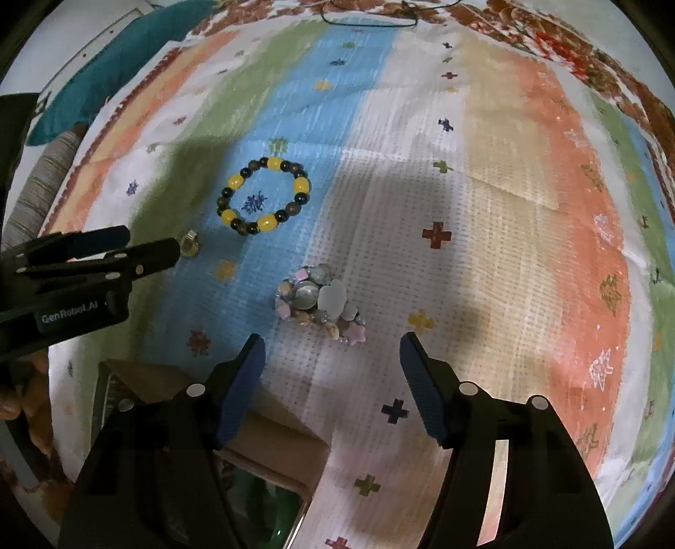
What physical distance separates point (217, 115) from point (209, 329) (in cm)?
24.7

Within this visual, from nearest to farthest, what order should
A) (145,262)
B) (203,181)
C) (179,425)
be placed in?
(179,425) < (145,262) < (203,181)

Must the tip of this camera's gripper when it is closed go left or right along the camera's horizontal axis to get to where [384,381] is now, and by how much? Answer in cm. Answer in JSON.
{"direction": "right", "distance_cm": 2.7}

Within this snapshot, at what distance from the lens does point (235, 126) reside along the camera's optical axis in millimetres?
230

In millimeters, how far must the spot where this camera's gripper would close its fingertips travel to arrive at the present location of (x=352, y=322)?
29

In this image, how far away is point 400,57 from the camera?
240mm

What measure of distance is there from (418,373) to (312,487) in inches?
2.69

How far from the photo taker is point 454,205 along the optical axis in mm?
168

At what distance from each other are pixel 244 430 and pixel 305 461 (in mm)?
36

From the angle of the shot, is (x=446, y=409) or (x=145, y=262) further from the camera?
(x=145, y=262)

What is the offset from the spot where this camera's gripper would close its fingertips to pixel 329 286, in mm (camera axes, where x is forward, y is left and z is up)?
(27, 6, 30)

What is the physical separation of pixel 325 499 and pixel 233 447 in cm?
8.7

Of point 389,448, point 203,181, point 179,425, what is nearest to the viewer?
point 179,425

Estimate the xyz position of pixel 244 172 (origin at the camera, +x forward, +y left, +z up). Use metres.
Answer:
(0.203, 0.080, 0.090)

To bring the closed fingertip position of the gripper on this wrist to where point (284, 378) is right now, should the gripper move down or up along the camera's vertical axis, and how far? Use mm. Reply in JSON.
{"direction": "down", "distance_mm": 28}

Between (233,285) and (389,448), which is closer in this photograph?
(389,448)

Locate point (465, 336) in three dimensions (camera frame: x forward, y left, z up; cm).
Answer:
(14.4, -8.0, -3.7)

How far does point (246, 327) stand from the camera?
0.166 m

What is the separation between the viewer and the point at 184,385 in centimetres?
13.5

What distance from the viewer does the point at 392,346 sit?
5.88 inches

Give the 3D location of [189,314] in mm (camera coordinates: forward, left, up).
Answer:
(173, 112, -29)

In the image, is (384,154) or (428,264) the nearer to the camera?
(428,264)

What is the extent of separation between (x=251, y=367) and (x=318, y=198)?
0.428 ft

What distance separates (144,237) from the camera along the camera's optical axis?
0.200 m

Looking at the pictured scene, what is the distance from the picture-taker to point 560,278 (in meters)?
0.144

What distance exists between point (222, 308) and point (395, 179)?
158 millimetres

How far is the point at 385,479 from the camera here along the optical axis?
123 millimetres
